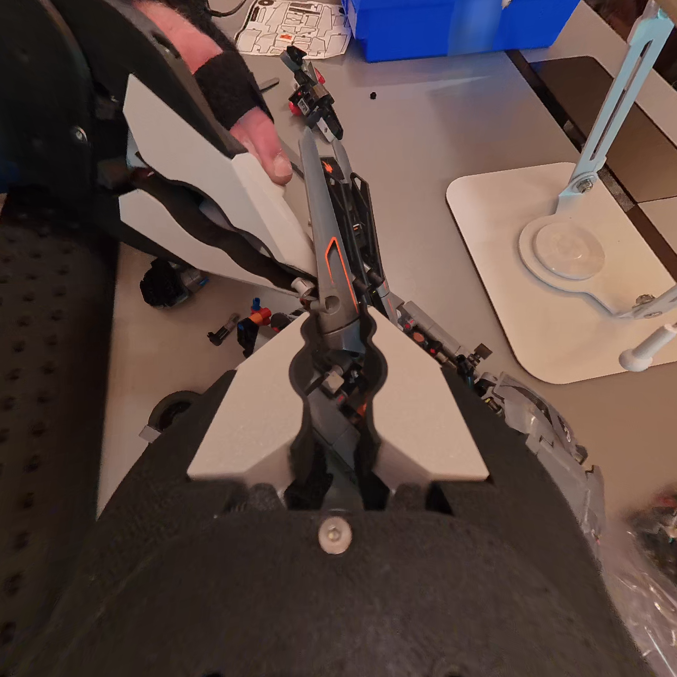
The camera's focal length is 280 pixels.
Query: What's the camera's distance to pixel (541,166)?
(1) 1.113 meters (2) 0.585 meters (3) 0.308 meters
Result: 3
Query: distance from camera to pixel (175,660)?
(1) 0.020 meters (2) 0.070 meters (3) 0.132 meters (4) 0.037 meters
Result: 4
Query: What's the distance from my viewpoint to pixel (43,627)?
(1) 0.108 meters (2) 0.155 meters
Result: 2
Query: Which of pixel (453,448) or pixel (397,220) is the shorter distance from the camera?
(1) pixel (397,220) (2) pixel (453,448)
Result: 2
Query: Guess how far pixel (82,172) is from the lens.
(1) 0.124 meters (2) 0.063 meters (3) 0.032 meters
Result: 1
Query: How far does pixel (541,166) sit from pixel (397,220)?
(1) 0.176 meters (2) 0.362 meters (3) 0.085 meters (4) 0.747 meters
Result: 1
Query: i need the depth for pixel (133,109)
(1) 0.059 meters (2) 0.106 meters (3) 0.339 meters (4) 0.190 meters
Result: 2
